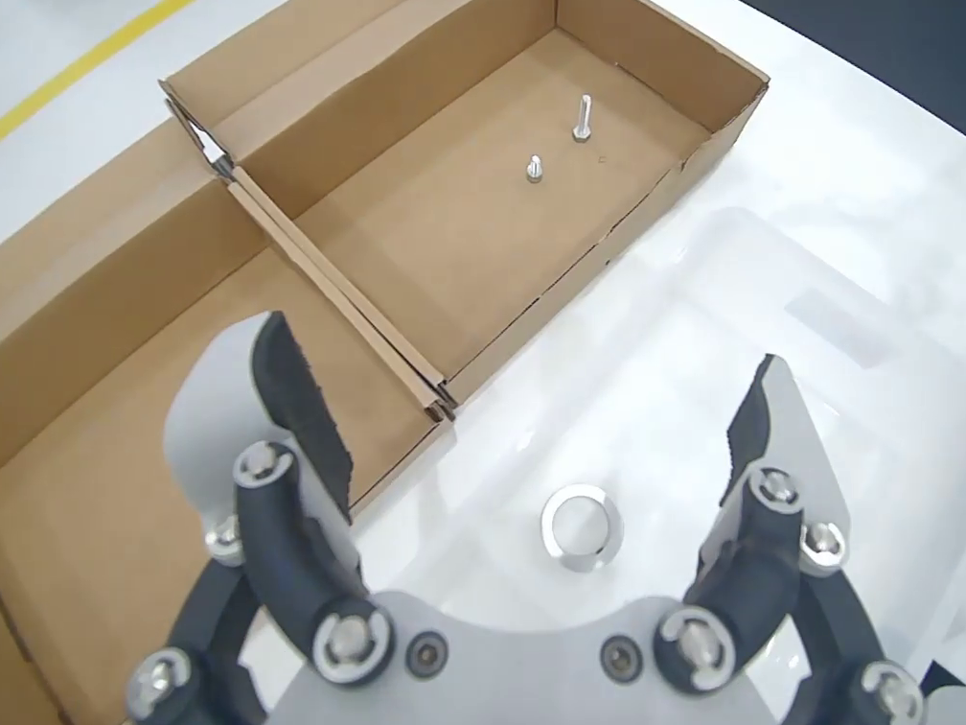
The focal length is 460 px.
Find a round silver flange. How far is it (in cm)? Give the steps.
Location: (579, 525)
Edges: (582, 484), (582, 572)
Apparent span = 572 - 484 = 88 px
Actual span ~ 5.2 cm
Depth = focal length * actual span / apparent span = 460 * 5.2 / 88 = 27.2 cm
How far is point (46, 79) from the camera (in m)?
1.410
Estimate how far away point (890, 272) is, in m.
0.345
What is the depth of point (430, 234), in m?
0.356
